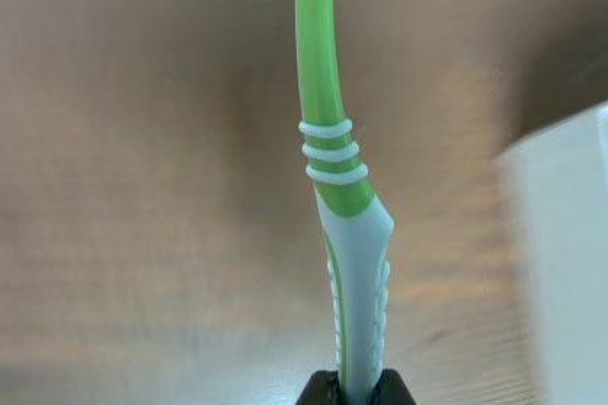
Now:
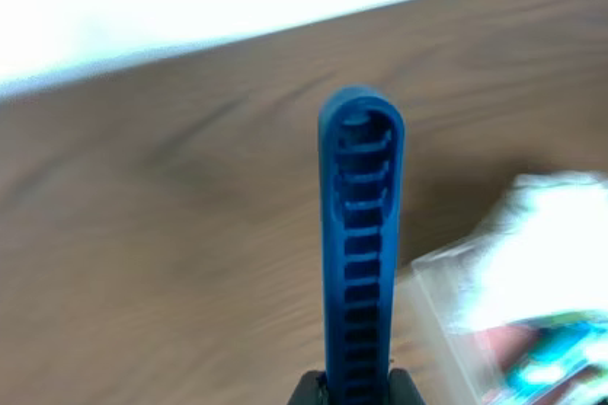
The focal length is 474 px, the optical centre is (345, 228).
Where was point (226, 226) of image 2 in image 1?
[272, 9]
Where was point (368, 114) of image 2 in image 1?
moved
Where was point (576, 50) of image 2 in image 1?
out of view
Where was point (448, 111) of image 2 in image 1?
out of view
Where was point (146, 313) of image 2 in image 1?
[132, 107]
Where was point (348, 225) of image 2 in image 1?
moved
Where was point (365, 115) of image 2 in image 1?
moved
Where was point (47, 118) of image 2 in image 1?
out of view
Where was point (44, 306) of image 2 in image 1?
out of view
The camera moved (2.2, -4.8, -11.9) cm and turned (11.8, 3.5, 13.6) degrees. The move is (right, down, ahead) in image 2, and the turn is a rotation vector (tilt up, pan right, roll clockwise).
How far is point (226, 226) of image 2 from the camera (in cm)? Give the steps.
In image 1: (272, 9)
Lens distortion: small
Without the rotation = (272, 9) rotated by (-11.8, -3.5, -13.6) degrees = (212, 140)
Parallax in y = 140 − 226 = -86 px
Pixels from centre = 140 − 228 = -88 px
Depth = (focal length × move down − pixels from centre × move ahead) ÷ parallax = (474 × (-4.8) − (-88) × (-11.9)) ÷ (-86) = (-2275.2 − 1047.2) ÷ (-86) = -3322.4 ÷ (-86) = 38.6 cm
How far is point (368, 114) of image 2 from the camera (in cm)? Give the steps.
In image 1: it moved, so can't triangulate
Depth ≈ 6.1 cm
